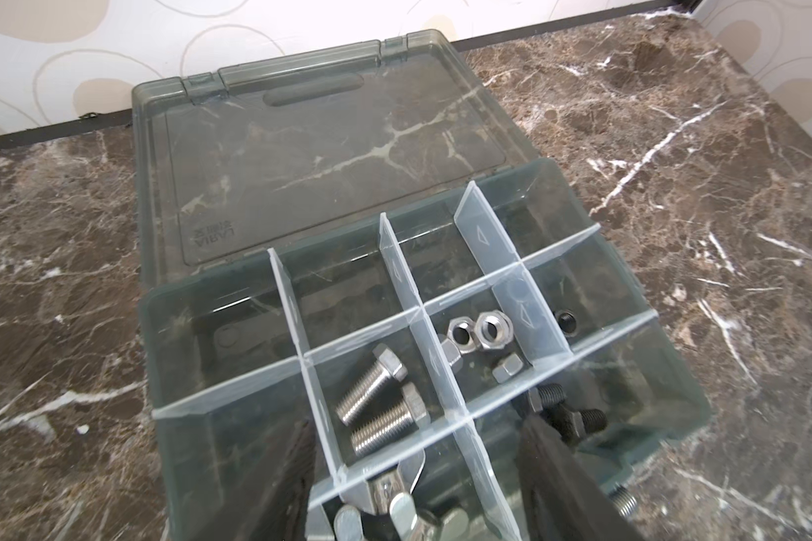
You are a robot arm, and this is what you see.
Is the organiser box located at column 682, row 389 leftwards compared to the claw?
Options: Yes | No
No
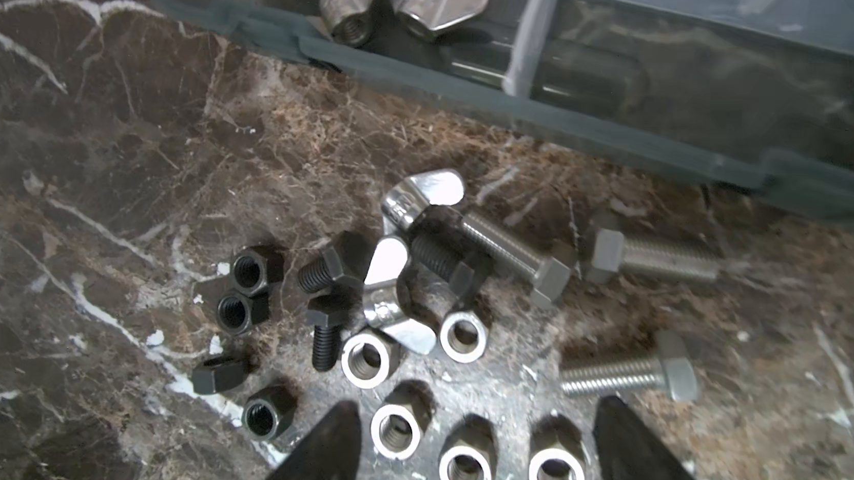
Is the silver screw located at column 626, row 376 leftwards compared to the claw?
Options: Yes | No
No
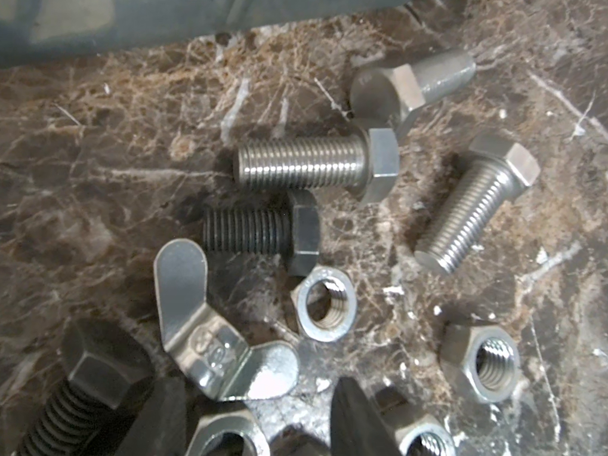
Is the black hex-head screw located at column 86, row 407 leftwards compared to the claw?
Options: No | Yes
Yes
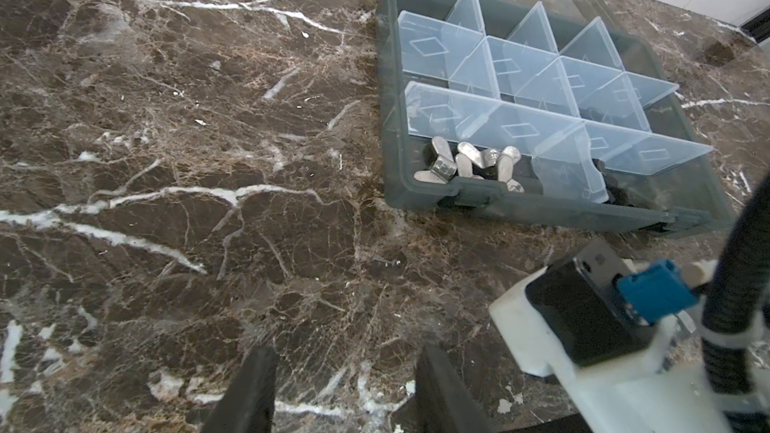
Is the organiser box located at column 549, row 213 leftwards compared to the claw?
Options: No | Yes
No
